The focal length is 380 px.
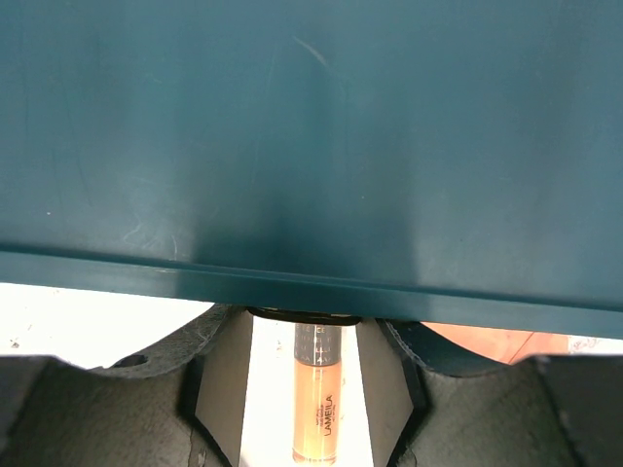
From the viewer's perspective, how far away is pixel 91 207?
0.092 meters

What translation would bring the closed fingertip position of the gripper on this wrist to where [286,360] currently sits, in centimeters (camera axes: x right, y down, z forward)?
(-1.4, 6.7, 11.5)

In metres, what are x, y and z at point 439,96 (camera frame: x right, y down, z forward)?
(0.032, -0.034, 0.094)

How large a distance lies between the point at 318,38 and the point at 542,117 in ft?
0.197

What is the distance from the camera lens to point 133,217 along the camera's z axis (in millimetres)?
93

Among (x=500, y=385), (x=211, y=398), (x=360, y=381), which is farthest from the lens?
(x=360, y=381)

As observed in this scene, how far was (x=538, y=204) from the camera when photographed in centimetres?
9.8

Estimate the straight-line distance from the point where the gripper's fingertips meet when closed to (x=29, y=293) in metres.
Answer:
0.211

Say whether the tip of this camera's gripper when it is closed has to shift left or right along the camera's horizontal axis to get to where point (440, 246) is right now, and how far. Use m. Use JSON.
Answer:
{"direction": "right", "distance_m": 0.036}

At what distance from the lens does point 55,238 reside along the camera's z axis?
0.301 ft

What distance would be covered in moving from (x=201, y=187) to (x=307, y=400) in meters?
0.190

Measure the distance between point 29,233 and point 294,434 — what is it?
0.212m

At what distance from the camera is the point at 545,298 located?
0.332 feet

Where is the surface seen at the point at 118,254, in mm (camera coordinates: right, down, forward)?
(-47, 5, 93)

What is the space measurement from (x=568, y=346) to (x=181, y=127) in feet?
0.998

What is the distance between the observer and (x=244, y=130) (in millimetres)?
93

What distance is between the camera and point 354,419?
0.891ft

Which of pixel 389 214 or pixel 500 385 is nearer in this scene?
pixel 500 385

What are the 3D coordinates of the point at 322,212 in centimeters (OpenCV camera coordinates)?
(0.3, -0.5, 9.6)

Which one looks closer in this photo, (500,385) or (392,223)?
(500,385)

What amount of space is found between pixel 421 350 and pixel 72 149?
9.2 centimetres

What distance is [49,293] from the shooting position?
0.251 m

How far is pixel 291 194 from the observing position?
0.311 ft

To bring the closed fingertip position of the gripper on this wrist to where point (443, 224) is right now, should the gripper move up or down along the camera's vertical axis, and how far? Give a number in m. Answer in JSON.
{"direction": "up", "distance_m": 0.023}

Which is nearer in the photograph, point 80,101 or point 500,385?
point 500,385

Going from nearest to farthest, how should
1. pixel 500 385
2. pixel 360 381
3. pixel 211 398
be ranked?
1. pixel 500 385
2. pixel 211 398
3. pixel 360 381

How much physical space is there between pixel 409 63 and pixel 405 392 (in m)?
0.075
